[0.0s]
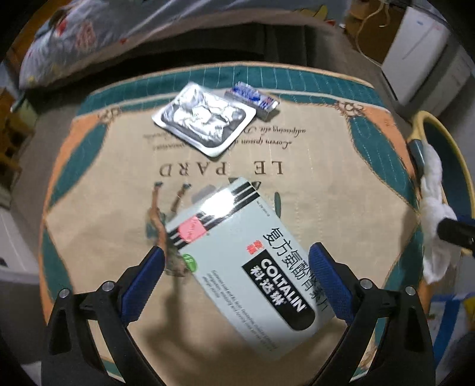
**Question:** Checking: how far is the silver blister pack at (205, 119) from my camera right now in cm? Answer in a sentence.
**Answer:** The estimated depth of the silver blister pack at (205, 119) from the camera is 16.6 cm.

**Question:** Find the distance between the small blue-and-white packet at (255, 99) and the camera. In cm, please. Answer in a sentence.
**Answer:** The distance between the lens and the small blue-and-white packet at (255, 99) is 17.1 cm.

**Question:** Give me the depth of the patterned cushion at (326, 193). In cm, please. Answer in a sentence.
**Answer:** The photo places the patterned cushion at (326, 193) at a depth of 14.8 cm.

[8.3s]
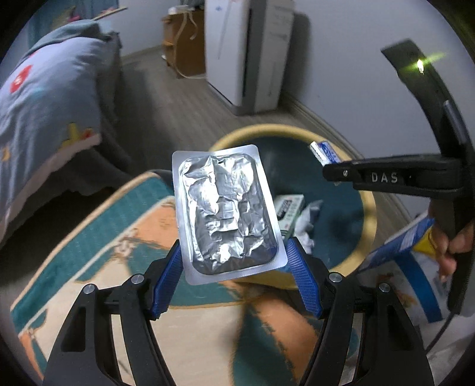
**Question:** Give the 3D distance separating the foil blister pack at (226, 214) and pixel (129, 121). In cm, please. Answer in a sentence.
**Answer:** The distance separating the foil blister pack at (226, 214) and pixel (129, 121) is roughly 89.9 cm.

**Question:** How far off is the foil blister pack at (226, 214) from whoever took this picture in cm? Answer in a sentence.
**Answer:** Relative to the camera, the foil blister pack at (226, 214) sits at a depth of 11.3 cm.

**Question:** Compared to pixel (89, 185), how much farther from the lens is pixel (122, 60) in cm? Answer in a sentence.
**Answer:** The distance from the camera to pixel (122, 60) exceeds that to pixel (89, 185) by 133.4 cm.

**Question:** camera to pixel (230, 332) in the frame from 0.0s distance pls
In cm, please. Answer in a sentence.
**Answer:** In camera coordinates, pixel (230, 332) in the frame from 0.0s has a depth of 10.9 cm.

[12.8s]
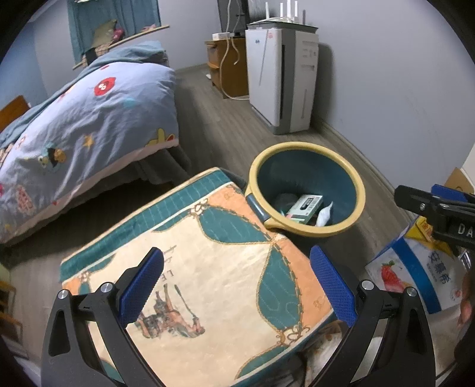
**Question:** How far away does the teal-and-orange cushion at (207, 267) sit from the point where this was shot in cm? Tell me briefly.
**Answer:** The depth of the teal-and-orange cushion at (207, 267) is 29.5 cm.

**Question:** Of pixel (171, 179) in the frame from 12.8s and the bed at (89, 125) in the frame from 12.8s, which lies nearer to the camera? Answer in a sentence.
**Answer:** The nearer to the camera, of pixel (171, 179) in the frame from 12.8s and the bed at (89, 125) in the frame from 12.8s, is the bed at (89, 125) in the frame from 12.8s.

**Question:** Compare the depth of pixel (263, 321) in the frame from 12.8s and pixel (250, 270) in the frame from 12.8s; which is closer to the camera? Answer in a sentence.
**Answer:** The nearer to the camera, of pixel (263, 321) in the frame from 12.8s and pixel (250, 270) in the frame from 12.8s, is pixel (263, 321) in the frame from 12.8s.

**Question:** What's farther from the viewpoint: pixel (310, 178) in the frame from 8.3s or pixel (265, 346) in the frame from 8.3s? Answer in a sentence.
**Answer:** Between pixel (265, 346) in the frame from 8.3s and pixel (310, 178) in the frame from 8.3s, the one that lies farther from the camera is pixel (310, 178) in the frame from 8.3s.

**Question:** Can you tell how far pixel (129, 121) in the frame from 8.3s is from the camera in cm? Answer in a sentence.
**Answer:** Relative to the camera, pixel (129, 121) in the frame from 8.3s sits at a depth of 73.4 cm.

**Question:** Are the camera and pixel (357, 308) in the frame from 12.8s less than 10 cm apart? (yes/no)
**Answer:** yes

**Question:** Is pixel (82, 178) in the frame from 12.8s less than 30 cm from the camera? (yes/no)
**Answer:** no

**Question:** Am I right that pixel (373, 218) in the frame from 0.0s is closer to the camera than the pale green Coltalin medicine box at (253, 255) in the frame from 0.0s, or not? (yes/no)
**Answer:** no

